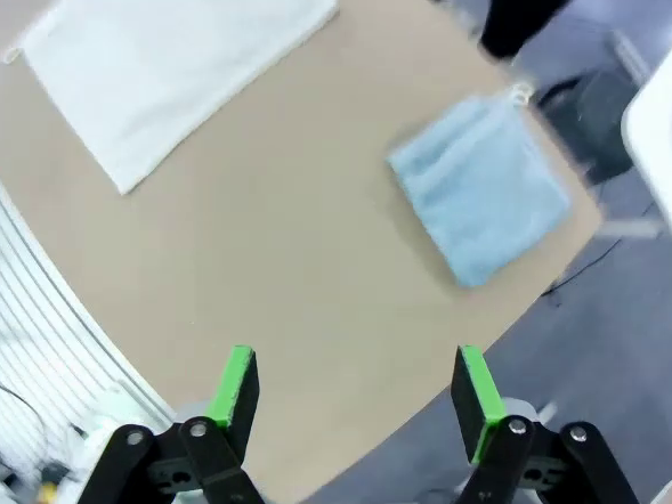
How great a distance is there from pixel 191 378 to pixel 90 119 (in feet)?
1.175

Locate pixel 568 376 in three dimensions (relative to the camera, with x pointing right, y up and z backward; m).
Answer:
(0.950, -0.507, -1.450)

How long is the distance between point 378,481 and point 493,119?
1.427 m

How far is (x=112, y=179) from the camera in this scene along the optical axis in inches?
18.07

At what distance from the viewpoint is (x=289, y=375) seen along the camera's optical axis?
18.94 inches

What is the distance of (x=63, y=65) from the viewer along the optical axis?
0.448 m

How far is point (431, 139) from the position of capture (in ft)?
1.508

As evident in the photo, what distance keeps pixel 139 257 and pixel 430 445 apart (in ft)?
4.433

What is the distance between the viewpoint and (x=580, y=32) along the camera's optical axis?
137.6 centimetres

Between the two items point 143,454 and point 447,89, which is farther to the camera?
point 447,89

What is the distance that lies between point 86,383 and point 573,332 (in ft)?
5.303

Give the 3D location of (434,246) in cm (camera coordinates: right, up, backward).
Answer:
(11.7, 0.6, -48.4)

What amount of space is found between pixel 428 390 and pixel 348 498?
48.16 inches

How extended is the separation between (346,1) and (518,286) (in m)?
0.429

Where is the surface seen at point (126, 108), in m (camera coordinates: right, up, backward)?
(-0.266, 0.182, -0.456)

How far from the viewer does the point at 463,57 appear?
476mm

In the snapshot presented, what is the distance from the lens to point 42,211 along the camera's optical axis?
17.91 inches

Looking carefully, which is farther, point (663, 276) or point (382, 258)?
point (663, 276)

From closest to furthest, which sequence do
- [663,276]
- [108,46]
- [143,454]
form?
[143,454], [108,46], [663,276]

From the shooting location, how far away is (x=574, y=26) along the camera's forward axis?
1.373 m

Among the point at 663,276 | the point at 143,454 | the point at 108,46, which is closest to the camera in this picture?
the point at 143,454

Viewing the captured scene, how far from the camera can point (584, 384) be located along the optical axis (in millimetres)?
1457

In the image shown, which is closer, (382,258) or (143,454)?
(143,454)
